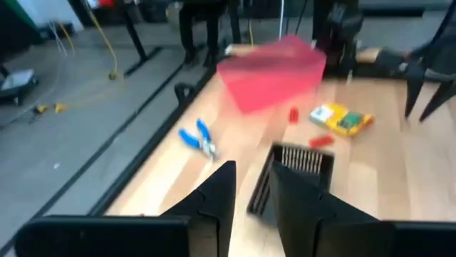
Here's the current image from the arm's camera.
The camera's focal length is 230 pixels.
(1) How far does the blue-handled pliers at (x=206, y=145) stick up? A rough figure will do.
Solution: Approximately 2 cm.
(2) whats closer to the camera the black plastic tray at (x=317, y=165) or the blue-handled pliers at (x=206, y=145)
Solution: The black plastic tray.
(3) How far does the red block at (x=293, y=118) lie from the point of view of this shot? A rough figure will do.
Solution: Approximately 58 cm.
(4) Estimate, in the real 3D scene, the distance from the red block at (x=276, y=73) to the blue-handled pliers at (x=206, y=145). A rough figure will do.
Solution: Approximately 34 cm.
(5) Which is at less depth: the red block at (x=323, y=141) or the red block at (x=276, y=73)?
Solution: The red block at (x=323, y=141).
